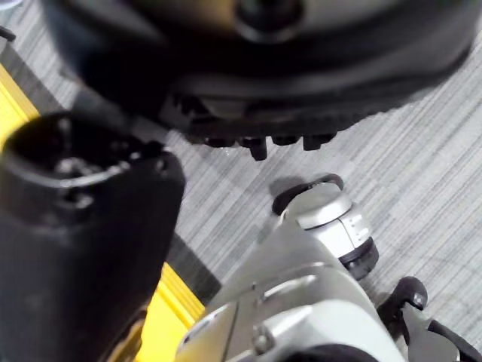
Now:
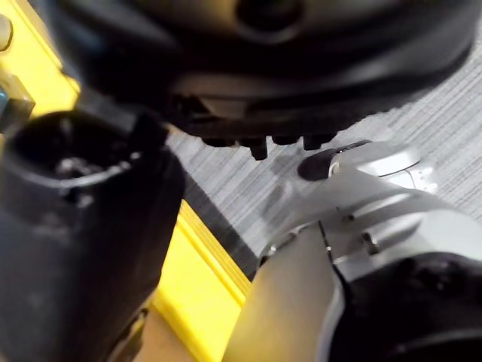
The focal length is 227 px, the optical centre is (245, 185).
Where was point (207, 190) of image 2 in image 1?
[183, 235]
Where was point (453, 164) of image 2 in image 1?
[414, 191]
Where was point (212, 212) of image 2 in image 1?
[188, 258]
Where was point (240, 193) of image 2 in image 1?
[217, 235]
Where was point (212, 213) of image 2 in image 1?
[187, 259]
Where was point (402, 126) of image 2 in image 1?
[361, 159]
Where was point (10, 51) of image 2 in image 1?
out of view
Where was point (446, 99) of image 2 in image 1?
[397, 132]
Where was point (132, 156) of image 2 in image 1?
on the gripper
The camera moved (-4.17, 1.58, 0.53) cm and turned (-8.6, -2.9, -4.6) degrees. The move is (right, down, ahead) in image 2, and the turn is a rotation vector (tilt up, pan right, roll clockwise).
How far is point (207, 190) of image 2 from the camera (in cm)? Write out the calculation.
Same point in image 1: (183, 235)
Lens distortion: small
Without the rotation = (183, 235) rotated by (8.6, 2.9, 4.6) degrees = (194, 195)
Parallax in x = 194 − 207 = -13 px
Pixels from centre = 194 − 245 = -51 px
Depth = (focal length × move right − pixels from centre × move ahead) / parallax = (227 × (-4.17) − (-51) × 0.53) / (-13) = (-946.59 − (-27.03)) / (-13) = -919.56 / (-13) = 70.7 cm
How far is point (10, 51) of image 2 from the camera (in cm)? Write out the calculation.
Same point in image 1: out of view, so can't triangulate
Depth ≈ 57.9 cm
